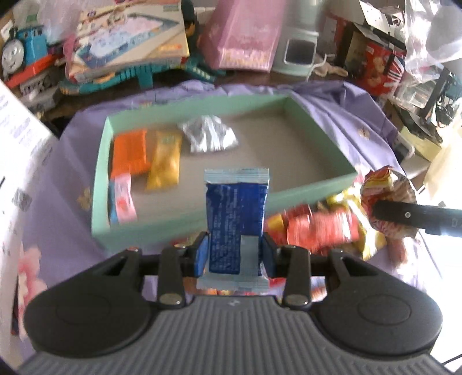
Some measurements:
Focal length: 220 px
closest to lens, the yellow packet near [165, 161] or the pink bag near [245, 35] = yellow packet
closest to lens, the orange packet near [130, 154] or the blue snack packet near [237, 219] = blue snack packet
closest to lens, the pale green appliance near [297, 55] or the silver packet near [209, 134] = silver packet
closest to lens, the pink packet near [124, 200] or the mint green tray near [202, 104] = pink packet
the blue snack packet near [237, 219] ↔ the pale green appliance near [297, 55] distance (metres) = 0.675
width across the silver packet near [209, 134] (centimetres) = 8.0
